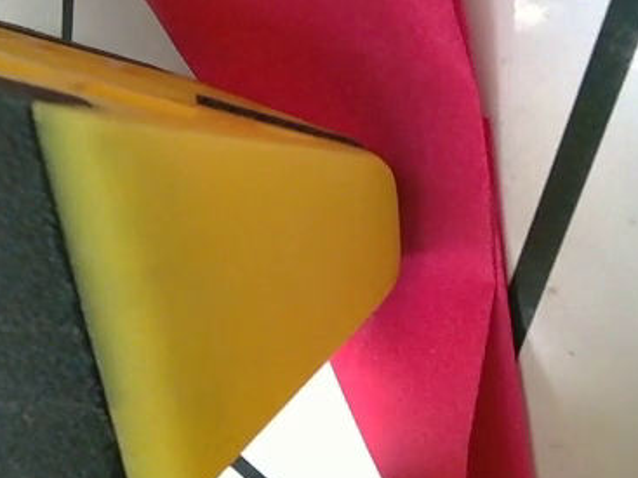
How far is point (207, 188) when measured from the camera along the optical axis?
0.175 ft

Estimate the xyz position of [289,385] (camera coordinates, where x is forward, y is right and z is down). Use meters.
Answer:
(0.064, -0.003, 0.014)

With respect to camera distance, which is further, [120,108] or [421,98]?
[421,98]

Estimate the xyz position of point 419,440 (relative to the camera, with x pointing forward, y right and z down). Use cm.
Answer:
(8.5, 1.3, 2.6)

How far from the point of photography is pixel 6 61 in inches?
2.39

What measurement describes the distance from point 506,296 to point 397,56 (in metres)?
0.029

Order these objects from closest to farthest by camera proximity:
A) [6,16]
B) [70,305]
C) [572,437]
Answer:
[70,305] < [572,437] < [6,16]

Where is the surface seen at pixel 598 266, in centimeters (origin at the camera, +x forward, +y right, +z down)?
(6.8, 2.8, 0.3)

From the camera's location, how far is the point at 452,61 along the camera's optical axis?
0.074m

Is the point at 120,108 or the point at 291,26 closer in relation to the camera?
the point at 120,108

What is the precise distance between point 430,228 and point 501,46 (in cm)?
2.1

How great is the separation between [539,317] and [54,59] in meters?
0.060

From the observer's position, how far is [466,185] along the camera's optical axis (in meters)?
0.076

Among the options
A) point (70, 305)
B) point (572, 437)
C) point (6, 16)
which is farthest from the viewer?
point (6, 16)

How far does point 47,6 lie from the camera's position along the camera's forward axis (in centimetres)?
13.5

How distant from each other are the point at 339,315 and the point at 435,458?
0.027 metres

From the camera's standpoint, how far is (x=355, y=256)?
0.070m

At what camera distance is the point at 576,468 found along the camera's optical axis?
2.86 inches

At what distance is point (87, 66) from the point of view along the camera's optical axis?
0.078 metres

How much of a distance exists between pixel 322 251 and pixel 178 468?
0.077 ft

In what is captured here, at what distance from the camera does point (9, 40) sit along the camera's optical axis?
0.277ft

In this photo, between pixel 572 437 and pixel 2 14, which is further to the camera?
pixel 2 14
